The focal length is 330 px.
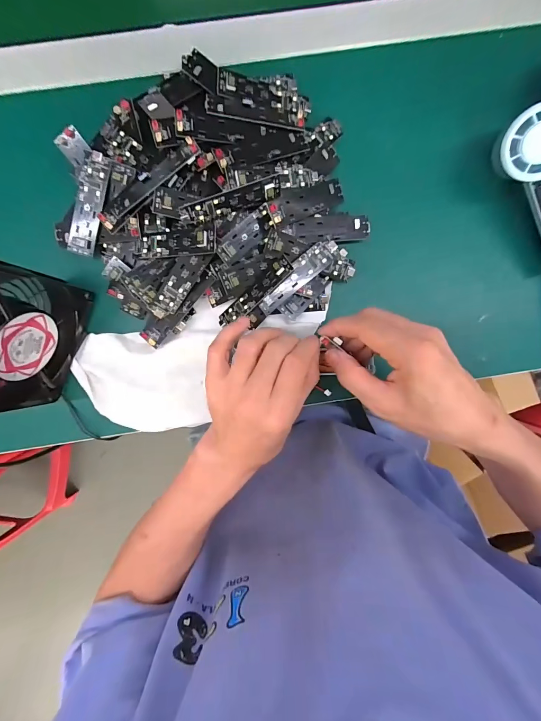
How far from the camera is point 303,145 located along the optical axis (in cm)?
31.4

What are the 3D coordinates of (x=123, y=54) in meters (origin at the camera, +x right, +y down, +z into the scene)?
(-0.154, -0.319, 0.342)

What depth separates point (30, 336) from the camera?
10.73 inches

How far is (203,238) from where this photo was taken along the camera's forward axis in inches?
11.04

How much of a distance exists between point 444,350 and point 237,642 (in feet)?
0.812

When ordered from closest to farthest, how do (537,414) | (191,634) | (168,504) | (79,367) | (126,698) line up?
(126,698) < (191,634) < (168,504) < (79,367) < (537,414)

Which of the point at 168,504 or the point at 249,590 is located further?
the point at 168,504

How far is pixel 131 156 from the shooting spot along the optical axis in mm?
298

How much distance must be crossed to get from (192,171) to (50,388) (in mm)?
248

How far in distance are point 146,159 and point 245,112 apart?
0.327 ft

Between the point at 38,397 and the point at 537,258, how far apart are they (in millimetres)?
517

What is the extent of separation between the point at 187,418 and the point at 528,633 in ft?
1.007

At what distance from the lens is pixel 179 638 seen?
0.818 ft

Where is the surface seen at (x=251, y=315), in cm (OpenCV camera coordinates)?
(-1.9, -4.5, 32.5)

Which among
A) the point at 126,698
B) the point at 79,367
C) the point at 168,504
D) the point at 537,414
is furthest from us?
the point at 537,414

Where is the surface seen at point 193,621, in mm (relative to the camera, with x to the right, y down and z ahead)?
(-62, 212, 266)

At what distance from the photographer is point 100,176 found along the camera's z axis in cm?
30.0

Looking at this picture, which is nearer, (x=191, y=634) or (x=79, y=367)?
(x=191, y=634)

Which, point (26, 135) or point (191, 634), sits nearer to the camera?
point (191, 634)

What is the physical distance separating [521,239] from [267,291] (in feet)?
0.891

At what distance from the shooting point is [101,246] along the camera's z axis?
1.063ft

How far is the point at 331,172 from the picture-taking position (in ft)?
1.075

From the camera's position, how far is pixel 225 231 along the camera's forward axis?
305mm
